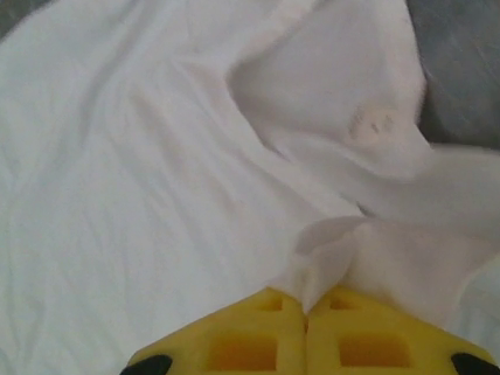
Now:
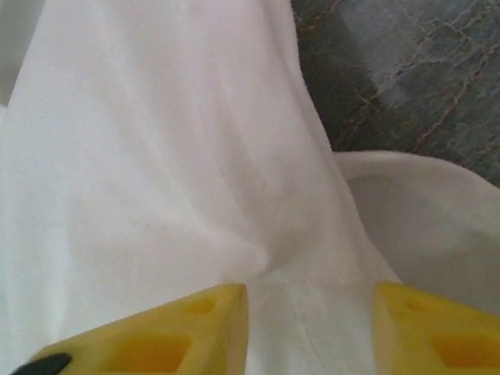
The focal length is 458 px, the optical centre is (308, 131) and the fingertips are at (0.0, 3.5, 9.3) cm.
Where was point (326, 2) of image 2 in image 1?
[447, 67]
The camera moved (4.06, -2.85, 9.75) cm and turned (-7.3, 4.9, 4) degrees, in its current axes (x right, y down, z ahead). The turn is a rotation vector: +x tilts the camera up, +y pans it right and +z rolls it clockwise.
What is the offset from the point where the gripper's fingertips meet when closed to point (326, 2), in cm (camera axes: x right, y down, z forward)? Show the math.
In image 1: (447, 67)
Lens distortion: small
Corrected for the turn = (447, 67) rotated by (7.3, -4.9, -4) degrees = (402, 0)
Parallax in x = 402 - 326 = 76 px
Pixels from centre = 402 - 308 = 94 px
Depth = (focal length * move right - pixels from centre * move ahead) / parallax = (458 * 4.06 - 94 * 9.75) / 76 = (1859.48 - 916.5) / 76 = 942.98 / 76 = 12.4 cm
Right of the camera = (x - centre x) * depth / focal length = (326 - 308) * 12.4 / 458 = 0.5 cm
Down from the camera = (y - centre y) * depth / focal length = (2 - 131) * 12.4 / 458 = -3.5 cm
Offset = (right, down, depth) - fingertips = (0.5, -3.5, 12.4) - (0.0, 3.5, 9.3) = (0.5, -7.0, 3.1) cm
If I closed now, would that point be between the fingertips? no
